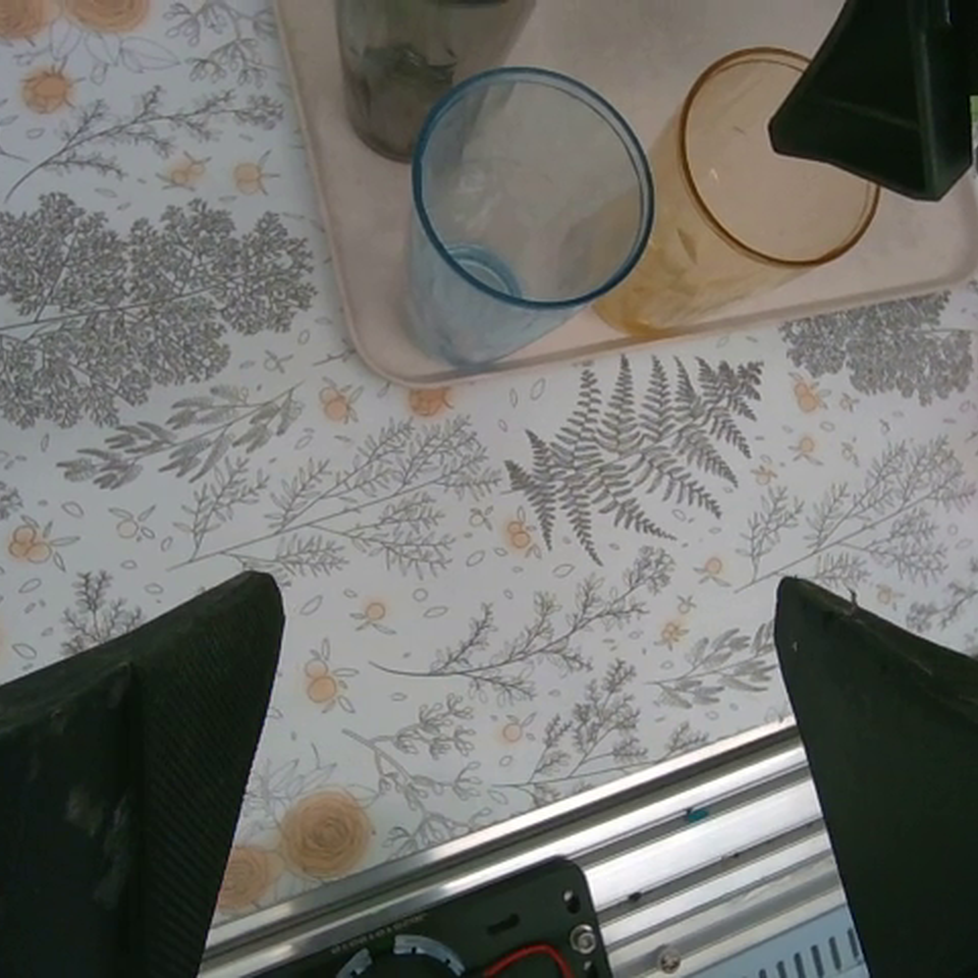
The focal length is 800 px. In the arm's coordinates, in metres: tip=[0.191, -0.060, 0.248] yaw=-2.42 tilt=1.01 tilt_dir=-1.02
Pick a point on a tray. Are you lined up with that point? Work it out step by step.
Tray: pixel (640, 51)
Where the gripper would land if lowered vertically: (404, 586)
Offset right in the picture: about 0.124 m
Offset up in the picture: about 0.291 m
Picture right, in the arm's axes = (cos(yaw), sin(yaw)) = (cos(-2.42), sin(-2.42)) = (-0.751, -0.661)
Picture up, in the arm's axes = (-sin(yaw), cos(yaw)) = (0.661, -0.751)
Move = offset right * picture right + offset up * picture up = 0.124 * (-0.751, -0.661) + 0.291 * (0.661, -0.751) = (0.099, -0.301) m
Target = tip + move = (0.191, -0.060) + (0.099, -0.301) = (0.290, -0.361) m
Length of the move = sqrt(0.099^2 + (-0.301)^2) = 0.317 m
Lined up (within 0.02 m)? 0.317 >= 0.02, so no
